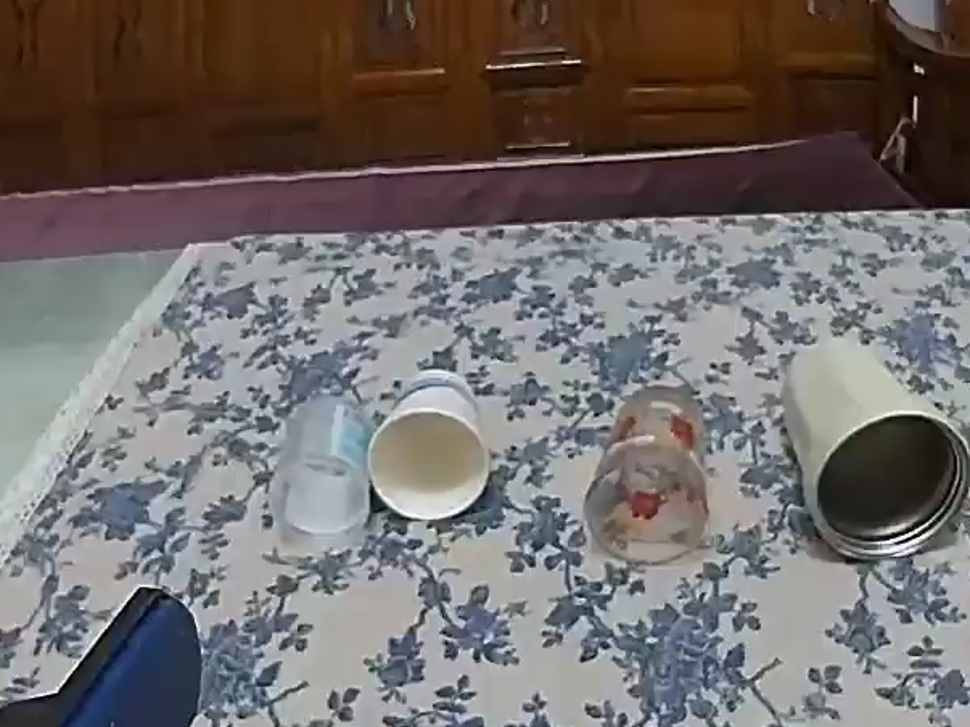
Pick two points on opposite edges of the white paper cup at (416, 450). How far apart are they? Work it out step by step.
True span ≈ 6.8 cm
Edge pixels: (369, 462), (481, 434)
Span in the image = sqrt((481 - 369)^2 + (462 - 434)^2) = 115 px
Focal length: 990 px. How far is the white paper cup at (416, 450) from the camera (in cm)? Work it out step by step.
Depth = focal length * true span / span in the image = 990 * 6.8 / 115 = 58.5 cm
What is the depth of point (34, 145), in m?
1.587
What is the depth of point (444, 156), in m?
1.615
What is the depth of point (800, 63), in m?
1.593
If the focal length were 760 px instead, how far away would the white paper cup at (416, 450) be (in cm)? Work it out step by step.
Depth = focal length * true span / span in the image = 760 * 6.8 / 115 = 44.9 cm
